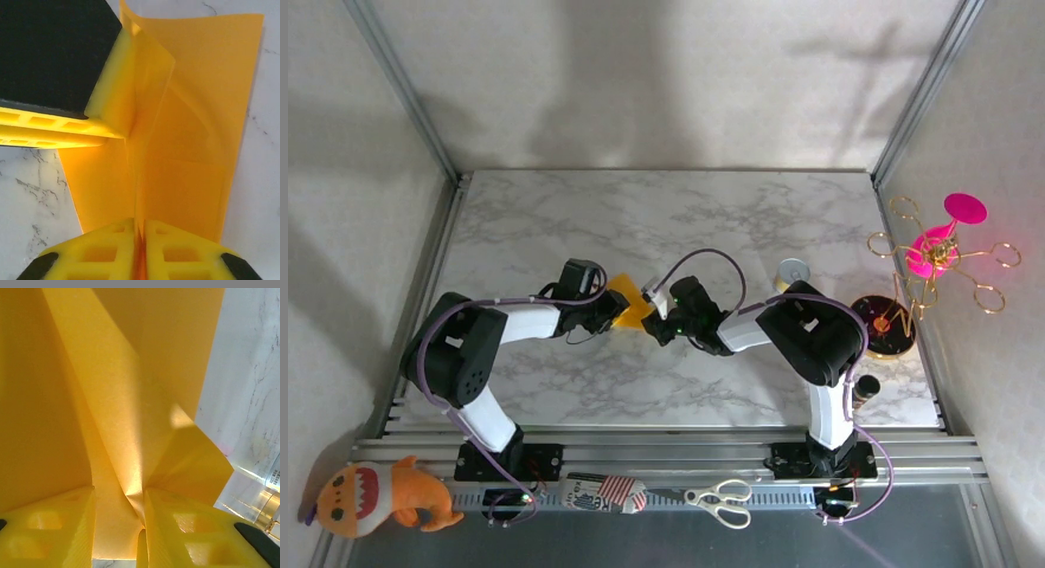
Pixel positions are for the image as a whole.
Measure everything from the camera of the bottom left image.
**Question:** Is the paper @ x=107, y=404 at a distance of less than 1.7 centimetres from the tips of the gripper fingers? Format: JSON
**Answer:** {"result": false}

